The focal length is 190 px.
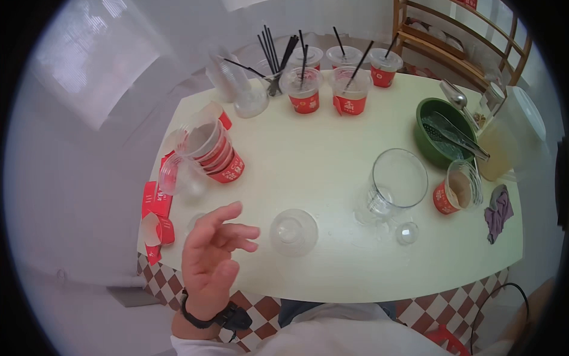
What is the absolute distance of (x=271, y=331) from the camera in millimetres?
238

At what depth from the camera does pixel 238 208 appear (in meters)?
0.16

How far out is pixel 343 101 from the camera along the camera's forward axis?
1.223ft

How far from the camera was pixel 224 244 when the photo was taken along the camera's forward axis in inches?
7.14

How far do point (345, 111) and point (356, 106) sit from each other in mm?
32

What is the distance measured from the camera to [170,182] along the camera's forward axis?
38.7cm

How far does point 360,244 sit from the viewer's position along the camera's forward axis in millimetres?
310

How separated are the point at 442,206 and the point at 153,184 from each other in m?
0.76

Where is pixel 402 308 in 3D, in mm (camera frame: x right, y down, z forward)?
(685, 752, 701)

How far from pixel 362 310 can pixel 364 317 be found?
0.104 feet

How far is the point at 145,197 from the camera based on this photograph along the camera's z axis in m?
0.48

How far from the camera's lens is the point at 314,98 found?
39.4cm

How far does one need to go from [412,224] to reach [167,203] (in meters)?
0.59

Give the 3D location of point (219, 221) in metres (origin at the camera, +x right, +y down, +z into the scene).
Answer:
(-0.058, 0.038, 0.154)

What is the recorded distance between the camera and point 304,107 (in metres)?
0.42

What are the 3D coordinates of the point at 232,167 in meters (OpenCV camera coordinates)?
(-0.109, -0.022, 0.377)
